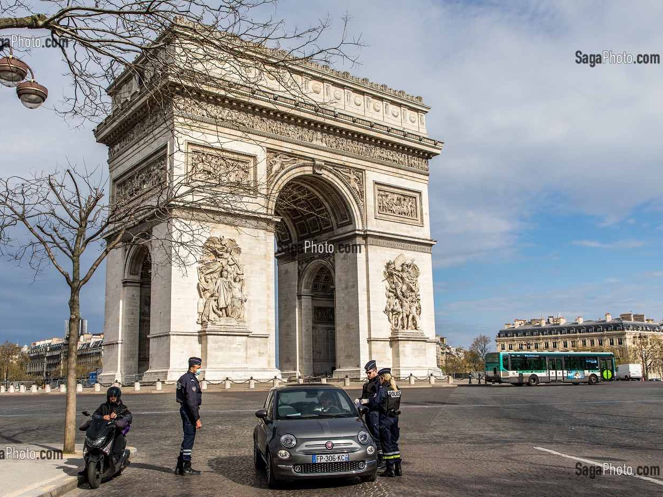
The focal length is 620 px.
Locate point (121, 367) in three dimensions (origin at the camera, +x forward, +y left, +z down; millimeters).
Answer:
(28989, 9884, 5610)

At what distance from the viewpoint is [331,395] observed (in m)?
8.35

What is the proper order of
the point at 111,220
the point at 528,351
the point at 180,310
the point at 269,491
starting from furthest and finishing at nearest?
the point at 528,351 > the point at 180,310 > the point at 111,220 > the point at 269,491

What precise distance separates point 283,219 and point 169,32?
29.8 metres

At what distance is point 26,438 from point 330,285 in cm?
2690

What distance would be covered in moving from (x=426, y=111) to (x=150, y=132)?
17548 millimetres

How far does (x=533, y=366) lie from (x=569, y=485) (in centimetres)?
3679

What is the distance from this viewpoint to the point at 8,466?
8.05 m

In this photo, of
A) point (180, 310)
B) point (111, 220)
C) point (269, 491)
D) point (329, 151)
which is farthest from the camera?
point (329, 151)

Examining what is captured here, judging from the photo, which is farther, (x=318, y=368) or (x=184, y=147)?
(x=318, y=368)

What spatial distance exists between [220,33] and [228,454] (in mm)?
6391

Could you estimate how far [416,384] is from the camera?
104ft

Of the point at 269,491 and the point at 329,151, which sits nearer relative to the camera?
the point at 269,491

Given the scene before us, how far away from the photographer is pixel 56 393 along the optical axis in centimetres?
3119

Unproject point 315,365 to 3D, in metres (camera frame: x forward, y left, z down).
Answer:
(36.61, 0.93, 6.91)

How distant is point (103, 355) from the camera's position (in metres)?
30.3

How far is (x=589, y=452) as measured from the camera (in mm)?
9434

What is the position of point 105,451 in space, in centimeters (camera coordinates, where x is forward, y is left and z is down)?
(779, 286, 257)

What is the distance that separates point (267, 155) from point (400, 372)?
1293 cm

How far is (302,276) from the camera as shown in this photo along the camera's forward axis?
120 ft

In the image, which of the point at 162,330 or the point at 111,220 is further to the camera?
the point at 162,330

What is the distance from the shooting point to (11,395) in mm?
32285

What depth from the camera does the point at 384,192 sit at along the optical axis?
113ft
